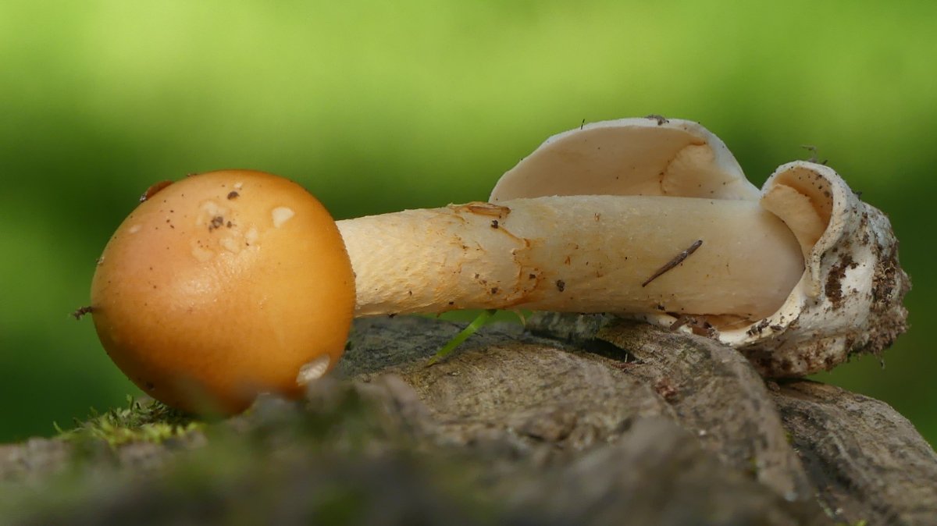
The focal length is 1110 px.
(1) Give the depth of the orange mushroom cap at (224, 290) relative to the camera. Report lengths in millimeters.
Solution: Somewhere near 142 mm.
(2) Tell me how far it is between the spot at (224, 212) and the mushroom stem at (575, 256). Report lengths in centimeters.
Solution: They're about 5.8 cm apart.
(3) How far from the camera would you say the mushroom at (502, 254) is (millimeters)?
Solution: Estimated at 170 mm.
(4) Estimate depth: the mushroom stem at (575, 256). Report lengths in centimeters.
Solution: The depth is 17.6 cm.
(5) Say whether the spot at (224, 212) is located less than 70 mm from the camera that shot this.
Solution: No
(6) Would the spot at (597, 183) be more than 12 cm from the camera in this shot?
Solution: Yes
